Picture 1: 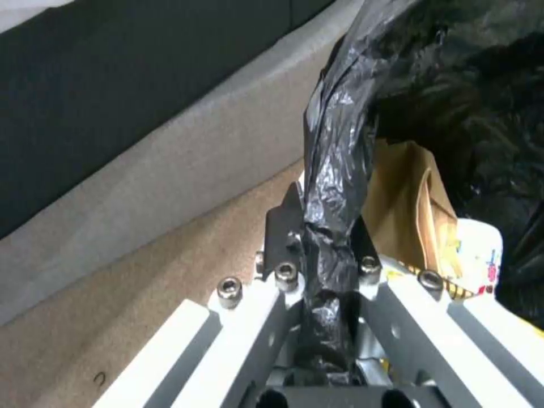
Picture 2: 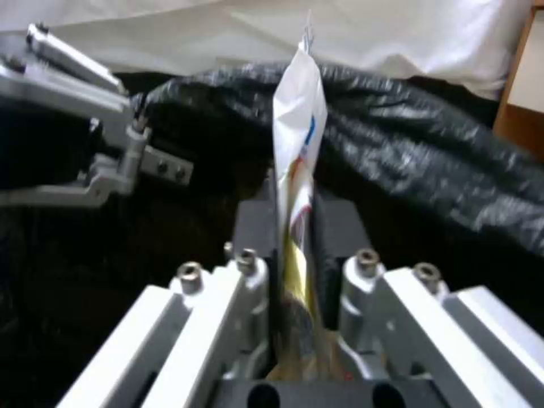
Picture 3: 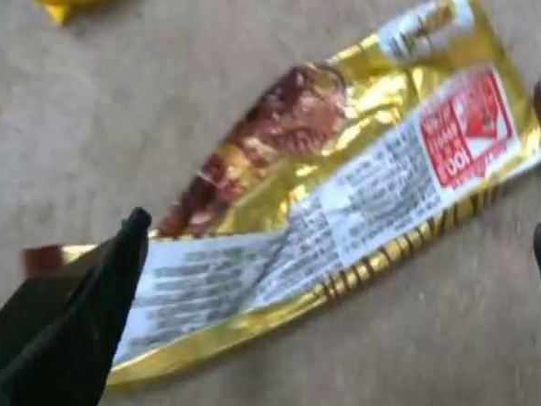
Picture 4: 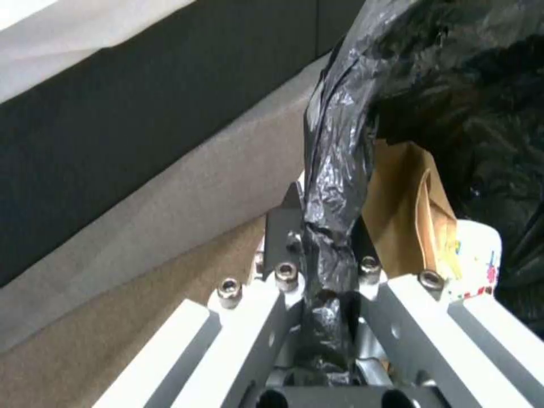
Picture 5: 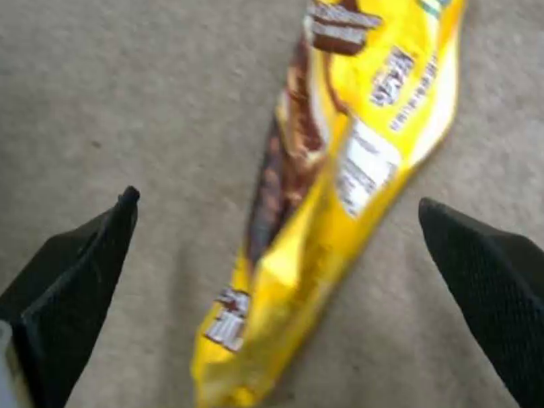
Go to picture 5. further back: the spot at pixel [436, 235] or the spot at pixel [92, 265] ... the spot at pixel [436, 235]
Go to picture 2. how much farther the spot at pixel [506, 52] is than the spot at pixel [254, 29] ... 132 mm
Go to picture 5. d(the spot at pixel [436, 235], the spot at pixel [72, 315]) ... 111 mm
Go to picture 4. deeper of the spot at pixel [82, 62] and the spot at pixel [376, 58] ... the spot at pixel [82, 62]
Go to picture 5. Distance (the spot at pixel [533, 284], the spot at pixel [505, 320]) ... 10 mm
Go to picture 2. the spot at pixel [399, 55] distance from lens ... 504 mm
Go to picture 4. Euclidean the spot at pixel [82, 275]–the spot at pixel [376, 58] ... 360 mm
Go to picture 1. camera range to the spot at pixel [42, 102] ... 225 mm
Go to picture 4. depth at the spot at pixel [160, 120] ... 276 mm
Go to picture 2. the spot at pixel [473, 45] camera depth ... 529 mm
